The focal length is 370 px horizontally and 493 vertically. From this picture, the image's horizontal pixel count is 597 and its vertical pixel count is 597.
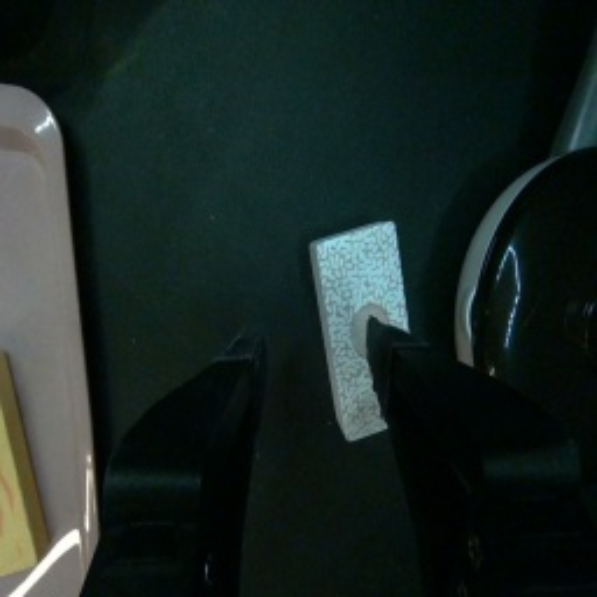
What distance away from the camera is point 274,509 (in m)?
0.178

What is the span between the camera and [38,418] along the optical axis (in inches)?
6.38

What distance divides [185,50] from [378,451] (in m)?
0.167

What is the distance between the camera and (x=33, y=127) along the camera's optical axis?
0.146 meters

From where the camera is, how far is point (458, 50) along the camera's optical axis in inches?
6.80

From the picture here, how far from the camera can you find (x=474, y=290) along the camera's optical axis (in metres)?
0.155

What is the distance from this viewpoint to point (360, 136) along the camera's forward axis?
0.171 metres

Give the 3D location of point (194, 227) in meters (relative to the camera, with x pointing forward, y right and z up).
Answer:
(0.166, -0.048, 0.024)

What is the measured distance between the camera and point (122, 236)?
16.3cm

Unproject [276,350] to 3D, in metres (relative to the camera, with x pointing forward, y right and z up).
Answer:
(0.173, -0.011, -0.019)

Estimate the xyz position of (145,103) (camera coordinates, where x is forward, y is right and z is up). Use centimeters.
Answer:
(16.0, -6.8, 6.4)

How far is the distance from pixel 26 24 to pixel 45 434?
133 mm

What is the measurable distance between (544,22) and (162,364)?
0.722 feet

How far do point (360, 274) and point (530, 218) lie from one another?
7.3 centimetres

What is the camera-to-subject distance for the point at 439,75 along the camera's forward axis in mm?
173

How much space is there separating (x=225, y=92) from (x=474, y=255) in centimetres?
12.4

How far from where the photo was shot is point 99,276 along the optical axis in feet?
0.535

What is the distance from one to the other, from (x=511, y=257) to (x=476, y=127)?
0.055 metres
